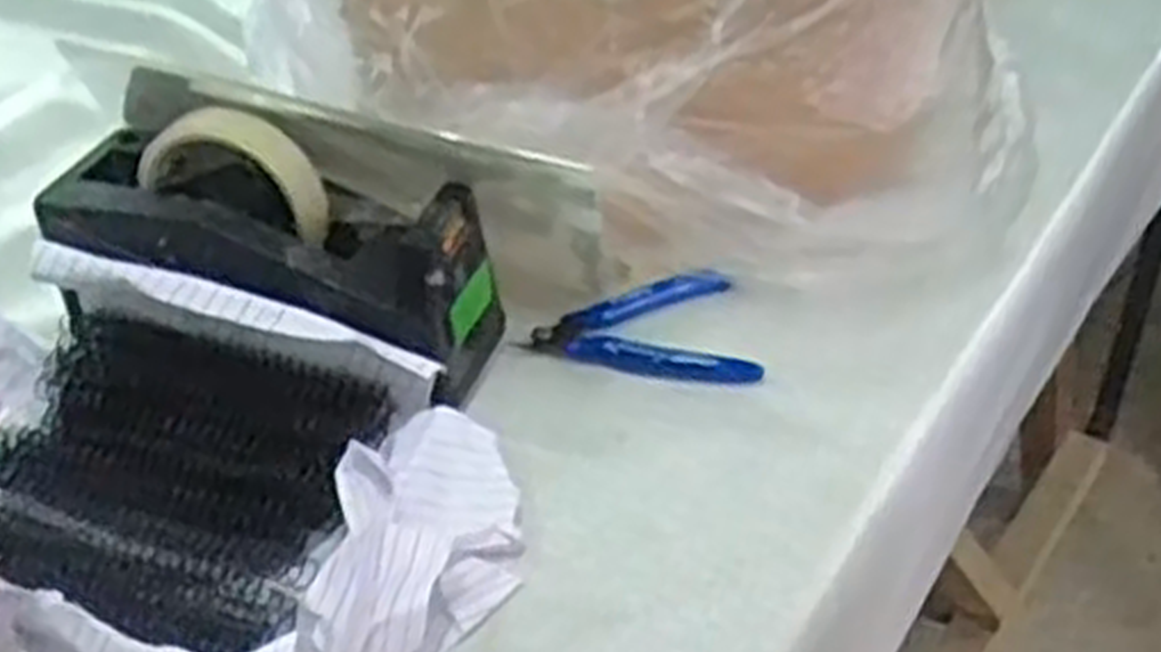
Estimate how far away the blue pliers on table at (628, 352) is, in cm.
67.5
